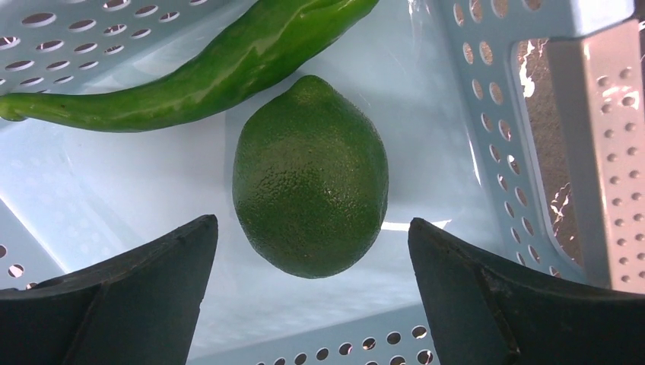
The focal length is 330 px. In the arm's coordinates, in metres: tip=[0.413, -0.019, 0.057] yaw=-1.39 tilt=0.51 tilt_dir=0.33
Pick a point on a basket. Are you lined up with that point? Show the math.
Basket: at (101, 189)
Where the gripper would land: (311, 224)
Error right in the image ≈ -0.126 m
Error up in the image ≈ 0.000 m
Image right, in the arm's axes = (cos(yaw), sin(yaw)) = (cos(-1.39), sin(-1.39)) = (0.180, -0.984)
Image up, in the arm's axes = (-sin(yaw), cos(yaw)) = (0.984, 0.180)
Move = error right * image right + error up * image up = -0.126 * (0.180, -0.984) + 0.000 * (0.984, 0.180) = (-0.023, 0.124) m
Target = tip + move = (0.413, -0.019) + (-0.023, 0.124) = (0.390, 0.105) m
Distance to move = sqrt((-0.023)^2 + 0.124^2) = 0.126 m
Lined up (within 0.02 m)? 0.126 >= 0.02, so no
